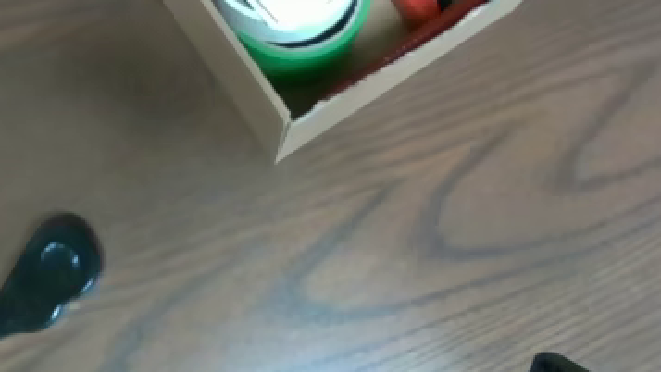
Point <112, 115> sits 368 mm from the camera.
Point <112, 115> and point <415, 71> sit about 196 mm from each other.
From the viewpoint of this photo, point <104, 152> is 363 mm away.
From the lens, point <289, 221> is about 373 mm away.
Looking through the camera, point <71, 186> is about 357 mm away.
